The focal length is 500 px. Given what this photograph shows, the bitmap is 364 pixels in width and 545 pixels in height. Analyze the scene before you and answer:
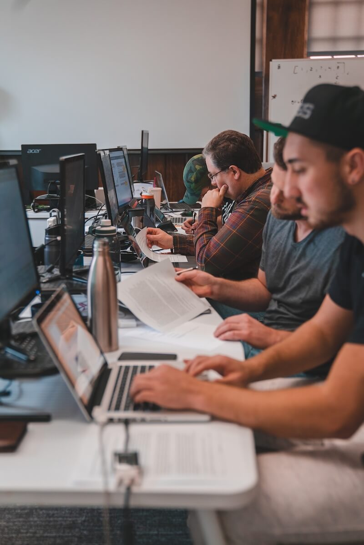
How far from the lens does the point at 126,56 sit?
4.90 meters

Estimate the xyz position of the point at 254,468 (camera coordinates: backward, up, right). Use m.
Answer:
(-0.76, -0.30, 0.11)

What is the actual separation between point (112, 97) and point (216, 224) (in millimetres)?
3225

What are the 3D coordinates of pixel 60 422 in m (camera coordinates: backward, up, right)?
(-0.89, -0.27, -0.22)

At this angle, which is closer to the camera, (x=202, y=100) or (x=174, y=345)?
(x=174, y=345)

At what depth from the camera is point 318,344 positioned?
1.17 m

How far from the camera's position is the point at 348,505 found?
0.82 meters

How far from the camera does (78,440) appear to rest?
0.83 meters

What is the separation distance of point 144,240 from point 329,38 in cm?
399

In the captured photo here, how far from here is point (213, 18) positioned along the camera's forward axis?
4785 mm

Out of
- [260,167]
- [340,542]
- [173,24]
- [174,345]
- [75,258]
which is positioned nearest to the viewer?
[340,542]

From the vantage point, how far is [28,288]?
119 cm

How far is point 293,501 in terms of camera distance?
0.81 m

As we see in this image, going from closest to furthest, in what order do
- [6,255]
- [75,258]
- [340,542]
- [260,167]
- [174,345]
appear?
[340,542] < [6,255] < [174,345] < [75,258] < [260,167]

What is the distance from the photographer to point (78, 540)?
145 centimetres

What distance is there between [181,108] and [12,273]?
169 inches

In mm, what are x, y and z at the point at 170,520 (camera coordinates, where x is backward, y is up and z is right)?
(-1552, -772, -36)

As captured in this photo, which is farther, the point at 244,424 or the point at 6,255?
the point at 6,255

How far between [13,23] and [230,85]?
222 cm

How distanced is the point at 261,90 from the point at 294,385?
14.4 ft

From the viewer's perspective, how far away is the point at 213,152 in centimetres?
229

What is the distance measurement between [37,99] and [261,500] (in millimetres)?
5001

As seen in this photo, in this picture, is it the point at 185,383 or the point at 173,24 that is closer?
the point at 185,383
